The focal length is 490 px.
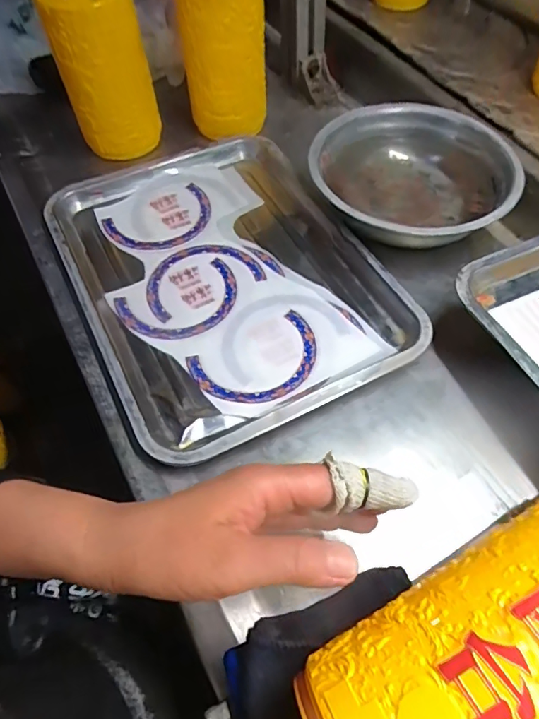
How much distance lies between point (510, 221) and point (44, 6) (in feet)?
1.701

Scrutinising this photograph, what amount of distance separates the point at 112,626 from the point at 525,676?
313 millimetres

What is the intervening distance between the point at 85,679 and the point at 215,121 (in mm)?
559

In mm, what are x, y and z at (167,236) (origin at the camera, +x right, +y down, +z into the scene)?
(-107, -130, 525)

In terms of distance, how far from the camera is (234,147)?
592 mm

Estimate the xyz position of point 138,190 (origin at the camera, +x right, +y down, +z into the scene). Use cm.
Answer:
(-14.6, -18.8, 55.7)

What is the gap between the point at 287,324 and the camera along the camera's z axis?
44.9 cm

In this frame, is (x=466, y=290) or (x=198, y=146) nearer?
(x=466, y=290)

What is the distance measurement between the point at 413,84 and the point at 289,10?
0.856 ft

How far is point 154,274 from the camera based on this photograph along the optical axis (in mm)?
490

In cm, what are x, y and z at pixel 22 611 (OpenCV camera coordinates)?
(-13.6, 14.0, 26.8)

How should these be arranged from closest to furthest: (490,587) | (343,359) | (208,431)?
(490,587), (208,431), (343,359)

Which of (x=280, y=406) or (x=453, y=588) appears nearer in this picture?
(x=453, y=588)

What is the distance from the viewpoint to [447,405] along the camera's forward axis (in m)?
0.414

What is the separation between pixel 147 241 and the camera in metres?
0.524

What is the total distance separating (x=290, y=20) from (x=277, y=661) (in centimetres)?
80.4

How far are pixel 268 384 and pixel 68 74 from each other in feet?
1.291

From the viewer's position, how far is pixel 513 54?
679 mm

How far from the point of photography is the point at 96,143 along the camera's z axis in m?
0.569

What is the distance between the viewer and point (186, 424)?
38.2 centimetres

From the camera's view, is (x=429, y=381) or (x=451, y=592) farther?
(x=429, y=381)

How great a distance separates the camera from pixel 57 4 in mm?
467

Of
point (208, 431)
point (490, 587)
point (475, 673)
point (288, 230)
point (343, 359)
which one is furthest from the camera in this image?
point (288, 230)
